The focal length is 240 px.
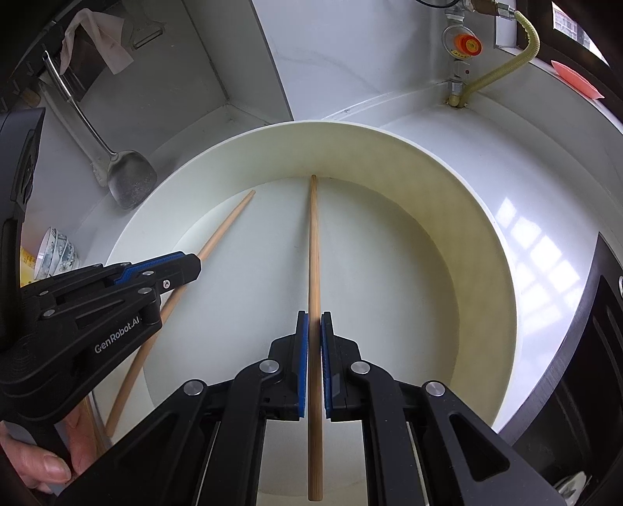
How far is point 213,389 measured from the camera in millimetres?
67

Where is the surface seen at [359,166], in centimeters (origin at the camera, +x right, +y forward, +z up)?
(3.8, 18.3, 8.2)

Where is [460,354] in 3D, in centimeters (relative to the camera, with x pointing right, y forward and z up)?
(9.0, 11.9, -5.4)

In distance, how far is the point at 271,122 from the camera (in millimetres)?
268

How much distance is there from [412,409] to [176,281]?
0.140 meters

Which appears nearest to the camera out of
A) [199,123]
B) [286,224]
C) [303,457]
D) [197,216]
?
[303,457]

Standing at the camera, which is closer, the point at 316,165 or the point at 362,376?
the point at 362,376

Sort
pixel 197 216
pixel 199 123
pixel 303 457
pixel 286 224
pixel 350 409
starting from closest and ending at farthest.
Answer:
pixel 350 409 < pixel 303 457 < pixel 286 224 < pixel 197 216 < pixel 199 123

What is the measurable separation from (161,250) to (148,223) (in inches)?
1.26

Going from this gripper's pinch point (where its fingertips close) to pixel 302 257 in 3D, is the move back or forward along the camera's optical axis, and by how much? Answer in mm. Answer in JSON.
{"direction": "forward", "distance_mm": 49}

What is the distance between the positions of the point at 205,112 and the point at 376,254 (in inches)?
17.14

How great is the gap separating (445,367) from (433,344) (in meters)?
0.017

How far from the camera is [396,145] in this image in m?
0.144

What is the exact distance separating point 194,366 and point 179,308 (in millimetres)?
54

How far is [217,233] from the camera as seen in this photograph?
19.3cm

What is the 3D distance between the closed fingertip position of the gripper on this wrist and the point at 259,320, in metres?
0.051

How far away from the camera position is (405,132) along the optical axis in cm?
26.4

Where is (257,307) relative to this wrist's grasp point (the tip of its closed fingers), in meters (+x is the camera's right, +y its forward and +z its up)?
(-0.041, 0.037, 0.007)

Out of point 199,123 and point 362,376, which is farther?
point 199,123

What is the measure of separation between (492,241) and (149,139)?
521mm

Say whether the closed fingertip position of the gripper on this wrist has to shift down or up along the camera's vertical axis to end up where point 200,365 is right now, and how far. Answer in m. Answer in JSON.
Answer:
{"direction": "down", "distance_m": 0.038}

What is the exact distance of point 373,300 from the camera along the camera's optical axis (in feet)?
0.499

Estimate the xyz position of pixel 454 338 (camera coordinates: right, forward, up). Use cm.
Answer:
(8.9, 12.7, -4.6)

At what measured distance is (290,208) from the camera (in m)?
0.203

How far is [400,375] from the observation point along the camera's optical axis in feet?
0.413

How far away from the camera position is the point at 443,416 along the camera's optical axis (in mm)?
50
